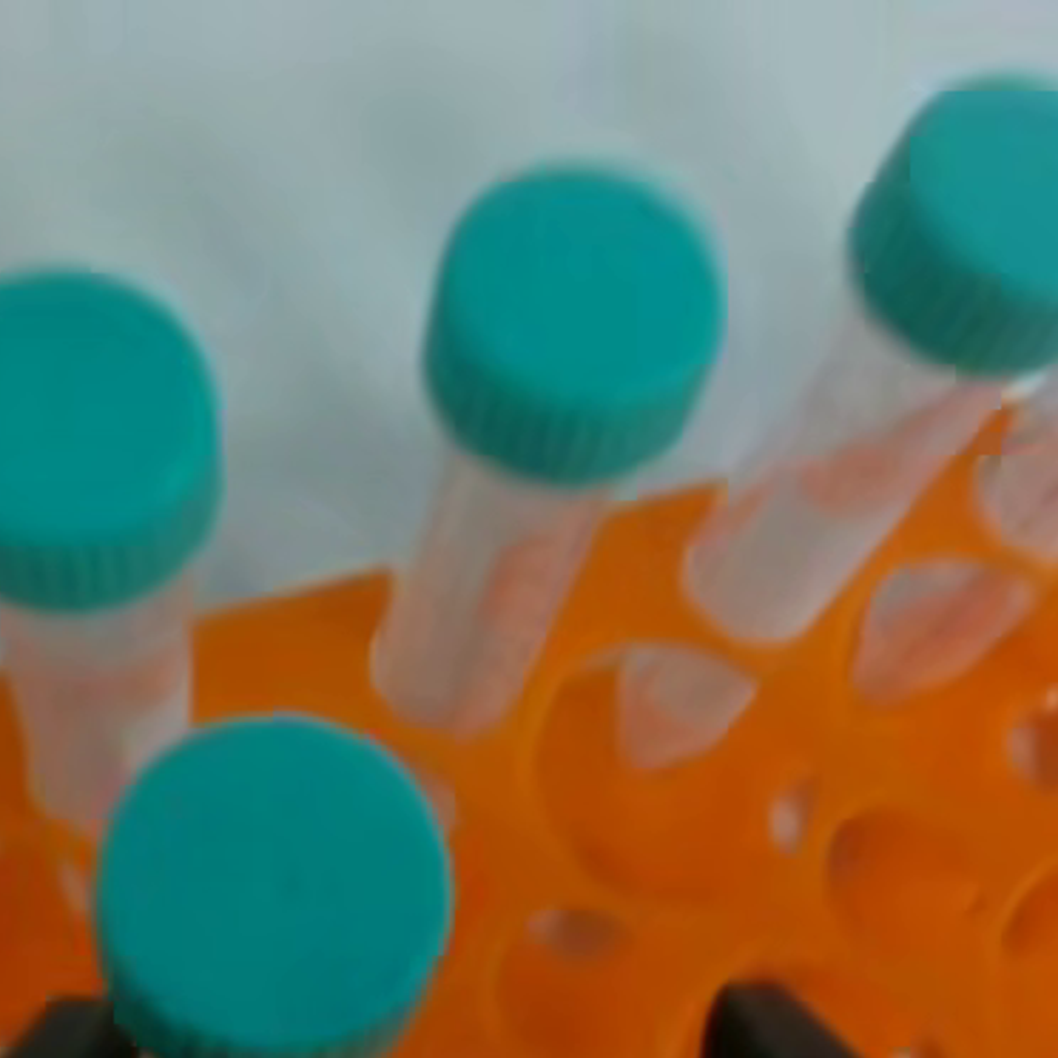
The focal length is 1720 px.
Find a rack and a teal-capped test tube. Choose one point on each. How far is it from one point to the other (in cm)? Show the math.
Rack: at (877, 857), depth: about 18.3 cm
Teal-capped test tube: at (268, 894), depth: about 8.9 cm
Difference in the image plane: about 5.9 cm
Depth difference = 18.3 - 8.9 = 9.4 cm
Total distance = sqrt(difference in the image plane^2 + depth difference^2) = sqrt(5.9^2 + 9.4^2) = 11.1 cm
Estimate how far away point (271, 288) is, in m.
0.267
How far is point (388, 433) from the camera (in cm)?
25.9
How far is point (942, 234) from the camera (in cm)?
13.4
